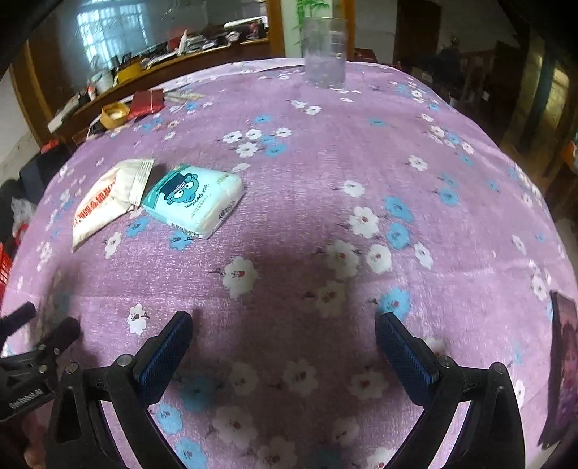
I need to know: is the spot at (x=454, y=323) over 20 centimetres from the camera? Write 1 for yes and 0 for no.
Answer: 0
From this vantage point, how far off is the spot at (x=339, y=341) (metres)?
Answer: 0.109
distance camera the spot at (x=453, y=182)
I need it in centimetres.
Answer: 17.2
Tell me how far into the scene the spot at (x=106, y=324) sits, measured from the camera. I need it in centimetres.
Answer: 11.8
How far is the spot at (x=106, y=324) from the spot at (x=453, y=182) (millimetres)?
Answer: 335
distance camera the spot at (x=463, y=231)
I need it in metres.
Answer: 0.140
